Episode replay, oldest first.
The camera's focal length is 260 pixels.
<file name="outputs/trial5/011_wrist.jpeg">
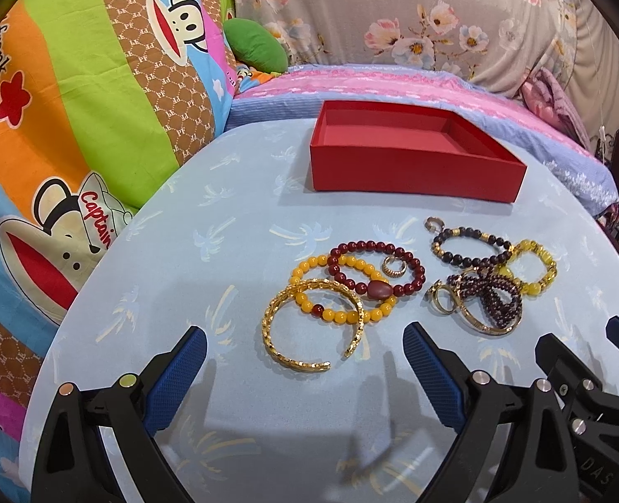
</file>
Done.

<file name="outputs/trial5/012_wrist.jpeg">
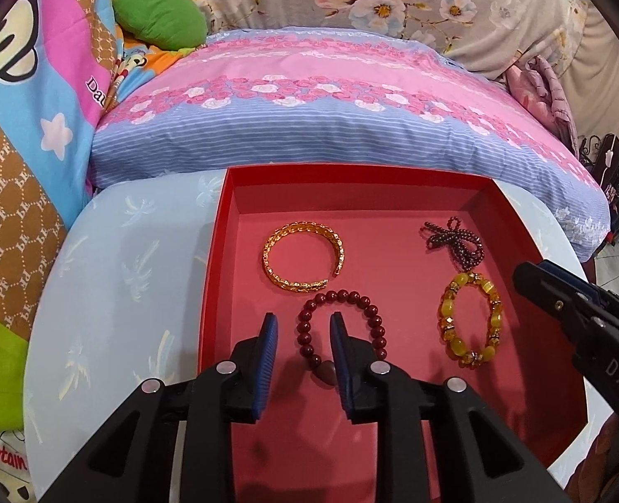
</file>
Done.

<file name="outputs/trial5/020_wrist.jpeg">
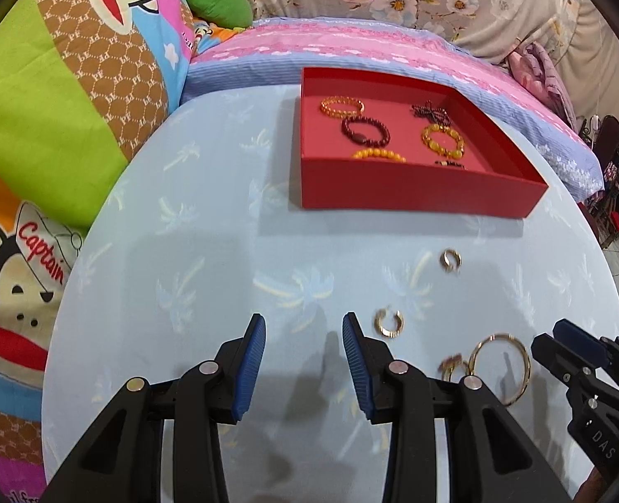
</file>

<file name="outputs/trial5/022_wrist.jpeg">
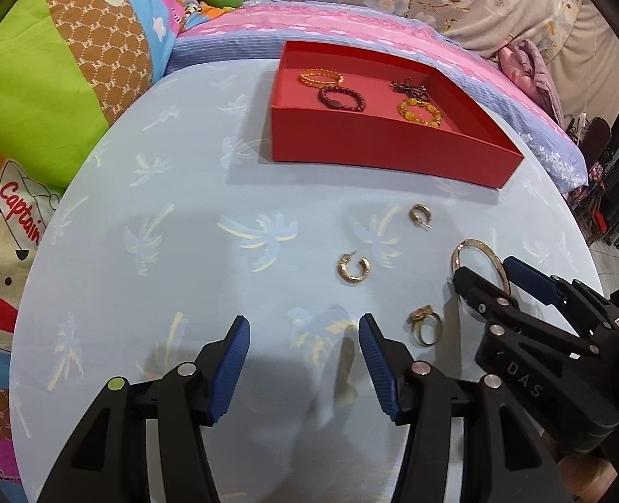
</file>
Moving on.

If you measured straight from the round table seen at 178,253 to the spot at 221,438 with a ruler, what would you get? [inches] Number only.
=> 4.4
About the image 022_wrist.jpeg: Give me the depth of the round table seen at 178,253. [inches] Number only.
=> 5.7
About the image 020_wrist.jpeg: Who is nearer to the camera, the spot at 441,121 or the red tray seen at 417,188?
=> red tray seen at 417,188
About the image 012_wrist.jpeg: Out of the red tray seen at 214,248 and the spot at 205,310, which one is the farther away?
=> red tray seen at 214,248
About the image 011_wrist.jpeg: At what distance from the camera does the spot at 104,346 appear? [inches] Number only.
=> 5.3
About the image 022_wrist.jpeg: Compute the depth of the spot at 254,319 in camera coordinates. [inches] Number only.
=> 5.1
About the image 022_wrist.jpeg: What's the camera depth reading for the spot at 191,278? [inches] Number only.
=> 5.4
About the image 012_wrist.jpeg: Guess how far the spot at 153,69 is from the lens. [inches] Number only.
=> 14.3
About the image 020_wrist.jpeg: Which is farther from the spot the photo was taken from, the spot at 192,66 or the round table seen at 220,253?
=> spot at 192,66
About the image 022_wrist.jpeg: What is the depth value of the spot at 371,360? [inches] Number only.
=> 3.8
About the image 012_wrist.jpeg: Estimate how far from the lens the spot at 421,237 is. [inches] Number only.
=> 8.0
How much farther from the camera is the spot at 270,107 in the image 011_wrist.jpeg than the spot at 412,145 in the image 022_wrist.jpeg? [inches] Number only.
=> 13.0
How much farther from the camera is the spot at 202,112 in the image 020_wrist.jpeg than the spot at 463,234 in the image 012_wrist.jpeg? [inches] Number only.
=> 4.6
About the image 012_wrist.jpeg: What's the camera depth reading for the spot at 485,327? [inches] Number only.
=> 6.2
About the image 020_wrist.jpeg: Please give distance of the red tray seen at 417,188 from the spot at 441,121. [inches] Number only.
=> 8.3
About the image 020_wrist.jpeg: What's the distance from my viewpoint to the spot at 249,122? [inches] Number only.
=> 11.1
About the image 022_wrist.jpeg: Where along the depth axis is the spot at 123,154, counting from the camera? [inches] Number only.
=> 7.4
